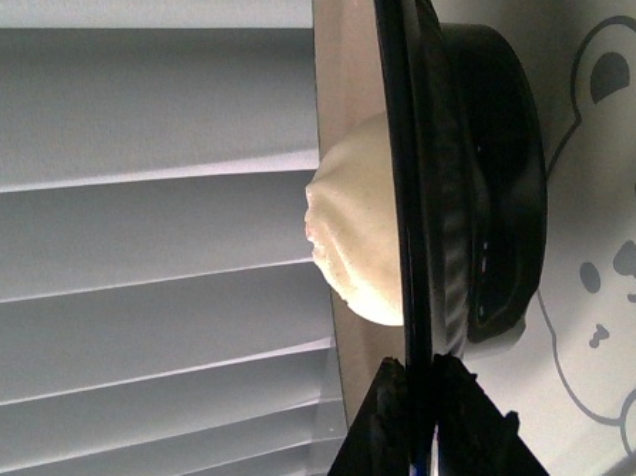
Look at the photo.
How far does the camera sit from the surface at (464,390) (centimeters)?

8.4

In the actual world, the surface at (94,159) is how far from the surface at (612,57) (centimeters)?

30.0

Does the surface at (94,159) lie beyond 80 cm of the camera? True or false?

False.

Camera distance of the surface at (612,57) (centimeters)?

15.1

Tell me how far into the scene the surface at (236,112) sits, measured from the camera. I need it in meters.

0.373

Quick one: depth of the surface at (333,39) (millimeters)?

220

